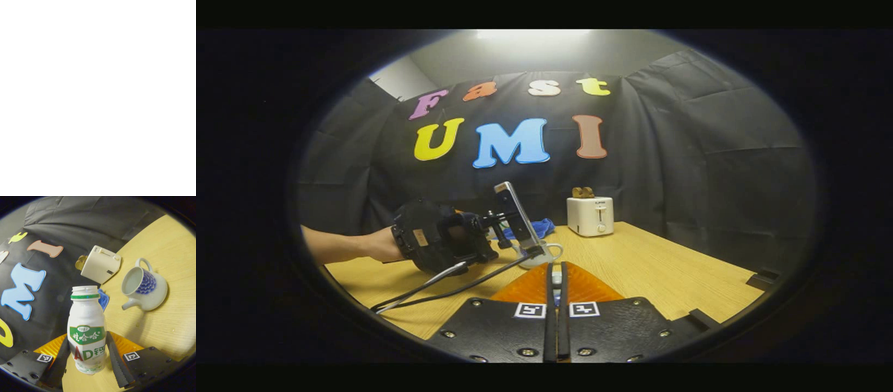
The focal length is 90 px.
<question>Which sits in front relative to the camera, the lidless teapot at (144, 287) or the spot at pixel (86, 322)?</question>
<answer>spot at pixel (86, 322)</answer>
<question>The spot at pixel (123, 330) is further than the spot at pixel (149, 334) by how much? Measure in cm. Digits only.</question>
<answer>7.5</answer>
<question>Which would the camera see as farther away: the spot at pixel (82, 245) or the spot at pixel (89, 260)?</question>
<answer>spot at pixel (82, 245)</answer>
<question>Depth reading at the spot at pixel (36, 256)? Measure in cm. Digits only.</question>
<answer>47.2</answer>
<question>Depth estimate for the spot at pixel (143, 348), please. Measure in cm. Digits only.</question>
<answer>7.9</answer>
